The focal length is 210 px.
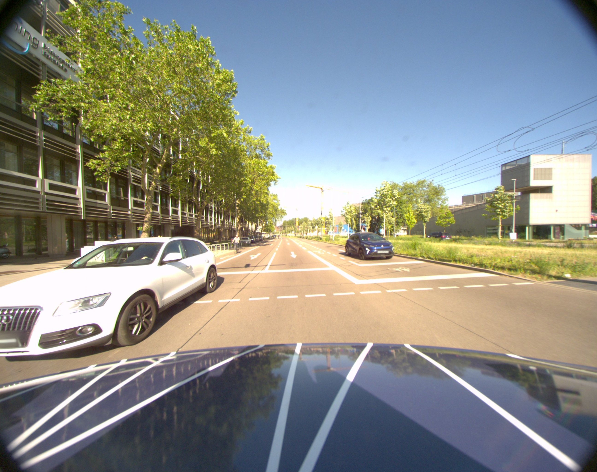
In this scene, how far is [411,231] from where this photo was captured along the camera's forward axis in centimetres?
6739

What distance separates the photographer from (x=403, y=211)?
6790 cm

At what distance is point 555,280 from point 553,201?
42.4 meters

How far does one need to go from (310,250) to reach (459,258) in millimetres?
12861

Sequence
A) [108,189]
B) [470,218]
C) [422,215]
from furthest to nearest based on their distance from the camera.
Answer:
[470,218]
[422,215]
[108,189]

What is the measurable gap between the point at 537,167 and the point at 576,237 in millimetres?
11636

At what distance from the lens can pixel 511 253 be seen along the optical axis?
1283 cm

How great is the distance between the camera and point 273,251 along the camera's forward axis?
21.6 meters

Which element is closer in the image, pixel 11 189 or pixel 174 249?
pixel 174 249

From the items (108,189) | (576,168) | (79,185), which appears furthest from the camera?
(576,168)

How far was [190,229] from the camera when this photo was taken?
123 feet

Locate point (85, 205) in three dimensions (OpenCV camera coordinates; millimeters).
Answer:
(-16134, -2470, 15793)

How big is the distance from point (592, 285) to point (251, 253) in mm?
19372

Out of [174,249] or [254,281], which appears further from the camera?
[254,281]

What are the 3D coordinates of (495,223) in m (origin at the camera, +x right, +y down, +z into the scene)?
(36.16, -2.74, 38.77)

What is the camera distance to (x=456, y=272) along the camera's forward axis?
7.92 m

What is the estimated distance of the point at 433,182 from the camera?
76.4 m

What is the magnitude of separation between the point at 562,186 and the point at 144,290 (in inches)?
2104

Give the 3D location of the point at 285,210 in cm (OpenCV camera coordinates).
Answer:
(-527, -1015, 7722)

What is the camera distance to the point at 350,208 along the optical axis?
95.4ft

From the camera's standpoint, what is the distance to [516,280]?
21.1 feet

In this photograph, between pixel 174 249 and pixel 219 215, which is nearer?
pixel 174 249

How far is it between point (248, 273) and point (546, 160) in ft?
161
